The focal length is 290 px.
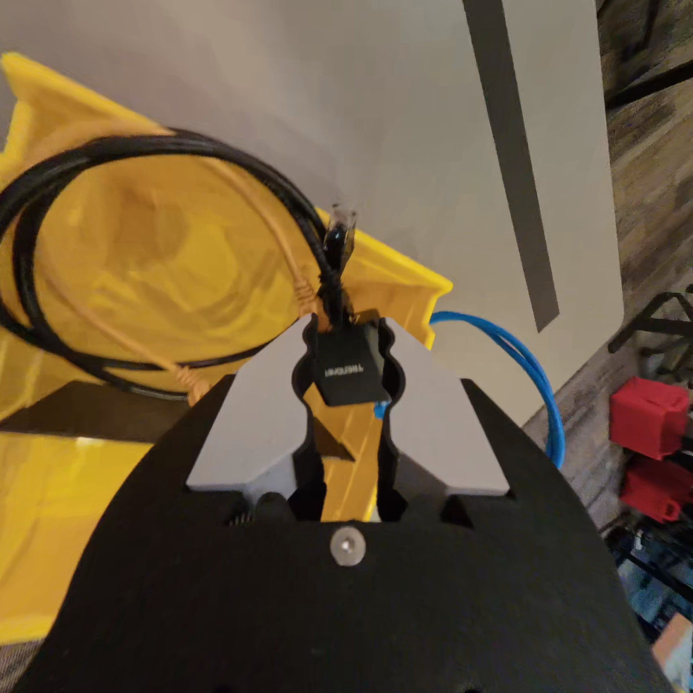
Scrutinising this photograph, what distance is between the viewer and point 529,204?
1.126 feet

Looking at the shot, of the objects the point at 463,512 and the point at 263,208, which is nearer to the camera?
the point at 463,512

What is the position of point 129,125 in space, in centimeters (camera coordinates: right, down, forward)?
(-8.1, -8.3, 10.9)

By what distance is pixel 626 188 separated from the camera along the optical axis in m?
1.54

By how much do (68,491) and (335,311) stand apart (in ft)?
0.79

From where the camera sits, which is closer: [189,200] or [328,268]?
[328,268]

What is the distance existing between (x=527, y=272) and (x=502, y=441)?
1.214 feet

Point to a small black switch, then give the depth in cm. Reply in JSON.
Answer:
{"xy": [347, 369], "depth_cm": 16.8}

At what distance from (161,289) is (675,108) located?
264.6cm

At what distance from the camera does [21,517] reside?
0.19m

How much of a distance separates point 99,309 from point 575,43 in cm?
53.3

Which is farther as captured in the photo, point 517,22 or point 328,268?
point 517,22

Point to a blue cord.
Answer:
[525,360]

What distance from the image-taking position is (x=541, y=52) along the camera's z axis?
0.30 m

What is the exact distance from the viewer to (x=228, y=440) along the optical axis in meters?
0.07

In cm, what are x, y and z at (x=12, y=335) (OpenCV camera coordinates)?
(-15.2, -0.5, 13.2)

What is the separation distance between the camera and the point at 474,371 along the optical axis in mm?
367

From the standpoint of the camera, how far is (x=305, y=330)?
0.12 meters

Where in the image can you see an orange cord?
(277, 232)

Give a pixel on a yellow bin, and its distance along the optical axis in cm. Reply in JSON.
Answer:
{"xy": [150, 243], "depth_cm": 20.3}

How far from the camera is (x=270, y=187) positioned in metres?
0.12

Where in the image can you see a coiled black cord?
(150,144)
